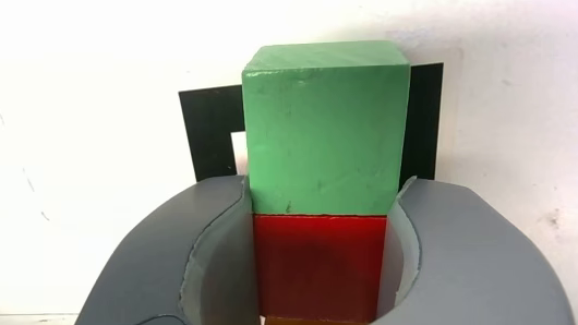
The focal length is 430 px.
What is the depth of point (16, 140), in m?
0.18
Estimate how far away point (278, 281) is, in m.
0.12
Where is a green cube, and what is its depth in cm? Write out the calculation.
Pixel: (324, 104)
Endpoints: (245, 128), (404, 128)
Size in the image = 404 - 245 = 159 px
Actual size ≈ 3.8 cm
Depth = focal length * actual size / size in the image = 430 * 3.8 / 159 = 10.3 cm
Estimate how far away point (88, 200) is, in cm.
19.3
